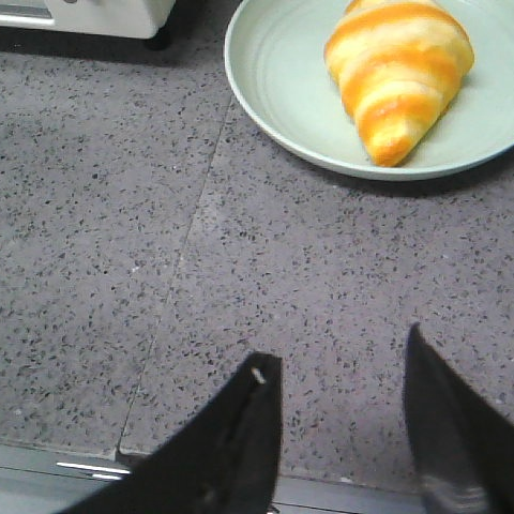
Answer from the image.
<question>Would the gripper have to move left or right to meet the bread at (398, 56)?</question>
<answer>right</answer>
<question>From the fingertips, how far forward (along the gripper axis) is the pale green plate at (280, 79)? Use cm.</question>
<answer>around 24.3cm</answer>
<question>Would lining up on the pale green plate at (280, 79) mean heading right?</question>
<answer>no</answer>
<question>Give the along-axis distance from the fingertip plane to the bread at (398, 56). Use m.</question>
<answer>around 0.197m</answer>
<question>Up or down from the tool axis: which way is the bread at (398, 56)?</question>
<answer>up</answer>
